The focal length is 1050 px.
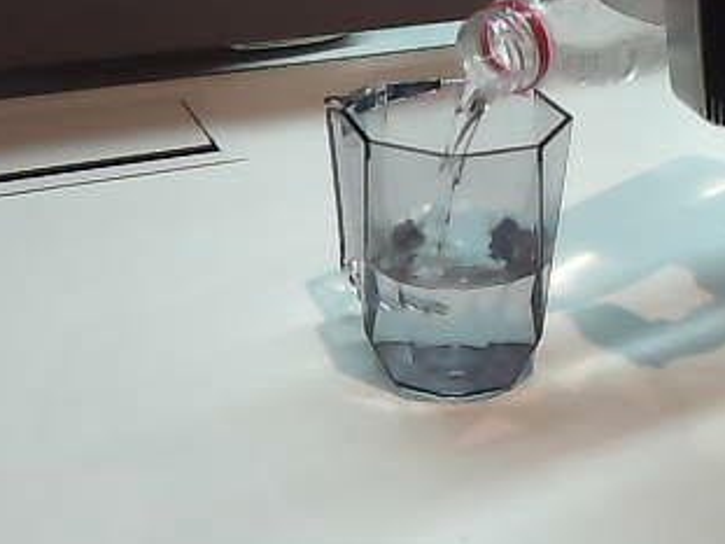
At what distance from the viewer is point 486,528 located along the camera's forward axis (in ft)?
1.112

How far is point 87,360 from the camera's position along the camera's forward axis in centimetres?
43.9

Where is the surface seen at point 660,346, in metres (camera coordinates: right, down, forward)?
(0.124, 0.031, 0.428)

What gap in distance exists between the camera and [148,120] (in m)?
0.676

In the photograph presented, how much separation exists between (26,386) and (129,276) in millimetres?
88

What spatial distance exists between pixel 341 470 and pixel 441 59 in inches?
18.69

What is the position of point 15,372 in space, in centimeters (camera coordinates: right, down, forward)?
(-13.4, 3.9, 43.4)

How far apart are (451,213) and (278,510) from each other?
0.114 m

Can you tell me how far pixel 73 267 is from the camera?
50.9 centimetres

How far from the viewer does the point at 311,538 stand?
1.118 feet

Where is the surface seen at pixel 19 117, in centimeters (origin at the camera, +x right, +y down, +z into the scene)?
(-20.7, -9.4, 68.4)

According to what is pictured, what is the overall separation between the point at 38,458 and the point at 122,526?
0.166 ft

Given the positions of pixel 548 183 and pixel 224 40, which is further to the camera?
pixel 224 40

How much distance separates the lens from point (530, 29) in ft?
1.211

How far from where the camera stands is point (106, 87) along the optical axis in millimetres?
728

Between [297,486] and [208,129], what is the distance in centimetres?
34.6

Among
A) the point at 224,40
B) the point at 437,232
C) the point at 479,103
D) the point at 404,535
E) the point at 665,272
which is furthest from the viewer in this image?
the point at 224,40

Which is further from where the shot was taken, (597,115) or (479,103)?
(597,115)

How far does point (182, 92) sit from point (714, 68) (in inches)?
17.71

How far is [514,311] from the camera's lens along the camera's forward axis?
15.40 inches

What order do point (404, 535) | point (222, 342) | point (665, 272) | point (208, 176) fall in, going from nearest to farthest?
1. point (404, 535)
2. point (222, 342)
3. point (665, 272)
4. point (208, 176)

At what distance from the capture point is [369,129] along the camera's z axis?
1.312ft

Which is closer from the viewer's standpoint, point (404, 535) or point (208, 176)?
point (404, 535)
